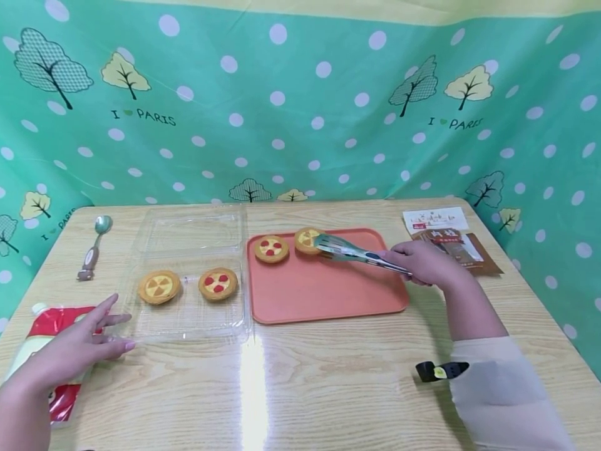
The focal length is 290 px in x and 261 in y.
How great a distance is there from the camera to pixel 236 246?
62.3cm

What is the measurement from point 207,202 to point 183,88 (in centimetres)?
31.3

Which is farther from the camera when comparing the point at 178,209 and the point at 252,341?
the point at 178,209

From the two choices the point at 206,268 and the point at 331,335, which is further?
the point at 206,268

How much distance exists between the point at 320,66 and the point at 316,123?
0.11 m

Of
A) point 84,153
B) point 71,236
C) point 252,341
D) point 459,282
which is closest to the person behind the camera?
point 459,282

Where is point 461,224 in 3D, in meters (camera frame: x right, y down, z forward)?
(0.374, -0.003, 0.709)

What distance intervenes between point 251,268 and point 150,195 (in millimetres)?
332

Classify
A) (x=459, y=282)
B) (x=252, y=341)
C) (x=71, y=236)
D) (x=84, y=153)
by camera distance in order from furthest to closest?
(x=71, y=236)
(x=84, y=153)
(x=252, y=341)
(x=459, y=282)

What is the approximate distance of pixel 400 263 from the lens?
506mm

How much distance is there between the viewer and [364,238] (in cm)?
67.4

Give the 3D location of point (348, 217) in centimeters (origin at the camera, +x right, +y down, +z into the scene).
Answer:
(11.7, -2.2, 72.6)

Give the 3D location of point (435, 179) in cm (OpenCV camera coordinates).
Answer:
(32.9, -12.6, 74.2)

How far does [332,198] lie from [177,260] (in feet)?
1.34

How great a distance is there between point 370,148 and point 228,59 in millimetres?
348

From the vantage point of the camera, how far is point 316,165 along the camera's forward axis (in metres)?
0.64

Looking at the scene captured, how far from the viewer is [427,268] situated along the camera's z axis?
1.516 feet

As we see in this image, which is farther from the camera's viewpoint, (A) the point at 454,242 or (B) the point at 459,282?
(A) the point at 454,242

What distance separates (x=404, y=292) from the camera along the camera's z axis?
1.949 feet

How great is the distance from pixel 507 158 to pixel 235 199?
64.5cm

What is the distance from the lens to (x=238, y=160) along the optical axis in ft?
1.99

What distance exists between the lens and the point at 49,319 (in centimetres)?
48.4

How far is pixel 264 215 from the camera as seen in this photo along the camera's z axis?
2.358 ft
